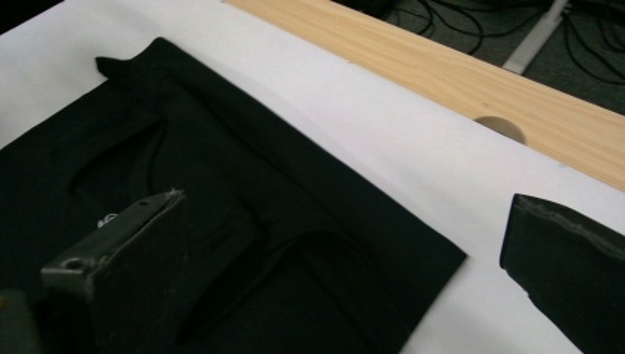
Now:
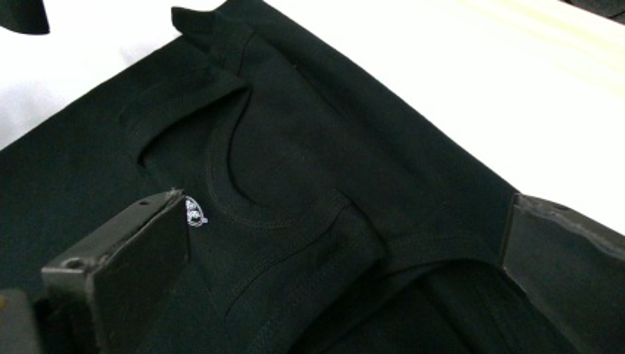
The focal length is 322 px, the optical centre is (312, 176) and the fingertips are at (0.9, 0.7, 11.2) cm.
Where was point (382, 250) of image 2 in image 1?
[260, 234]
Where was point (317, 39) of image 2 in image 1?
[219, 77]
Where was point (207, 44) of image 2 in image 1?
[128, 87]
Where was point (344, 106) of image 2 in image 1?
[239, 129]
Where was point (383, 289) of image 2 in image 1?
[265, 264]
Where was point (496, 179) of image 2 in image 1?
[352, 174]
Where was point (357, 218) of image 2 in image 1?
[245, 213]
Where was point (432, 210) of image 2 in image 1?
[299, 200]
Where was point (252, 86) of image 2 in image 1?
[167, 119]
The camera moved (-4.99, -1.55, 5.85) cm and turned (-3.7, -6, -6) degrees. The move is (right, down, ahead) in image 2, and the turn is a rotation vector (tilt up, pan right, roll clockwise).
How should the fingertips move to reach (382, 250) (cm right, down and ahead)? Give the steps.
Same point in image 1: (260, 234)
Lens distortion: small
Corrected for the turn = (260, 234) rotated by (3.7, 6, 6) degrees = (290, 208)
Shift in x = 290 - 382 = -92 px
Pixels from centre = 290 - 312 = -22 px
Depth = (focal length × move right - pixels from centre × move ahead) / shift = (322 × (-4.99) - (-22) × 5.85) / (-92) = (-1606.78 - (-128.7)) / (-92) = -1478.08 / (-92) = 16.1 cm
Right of the camera = (x - centre x) × depth / focal length = (382 - 312) × 16.1 / 322 = 3.5 cm
Down from the camera = (y - centre y) × depth / focal length = (250 - 176) × 16.1 / 322 = 3.7 cm
Offset = (right, down, depth) - fingertips = (3.5, 3.7, 16.1) - (0.9, 0.7, 11.2) = (2.6, 3.0, 4.9) cm
Is that point where the fingertips would close? no
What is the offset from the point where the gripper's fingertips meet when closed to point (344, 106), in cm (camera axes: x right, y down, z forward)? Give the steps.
Same point in image 1: (239, 129)
Lens distortion: small
Corrected for the turn = (239, 129) rotated by (3.7, 6, 6) degrees = (279, 103)
Shift in x = 279 - 344 = -65 px
Pixels from centre = 279 - 312 = -33 px
Depth = (focal length × move right - pixels from centre × move ahead) / shift = (322 × (-4.99) - (-33) × 5.85) / (-65) = (-1606.78 - (-193.05)) / (-65) = -1413.73 / (-65) = 21.7 cm
Right of the camera = (x - centre x) × depth / focal length = (344 - 312) × 21.7 / 322 = 2.2 cm
Down from the camera = (y - centre y) × depth / focal length = (106 - 176) × 21.7 / 322 = -4.7 cm
Offset = (right, down, depth) - fingertips = (2.2, -4.7, 21.7) - (0.9, 0.7, 11.2) = (1.3, -5.4, 10.5) cm
Is that point where the fingertips would close? no
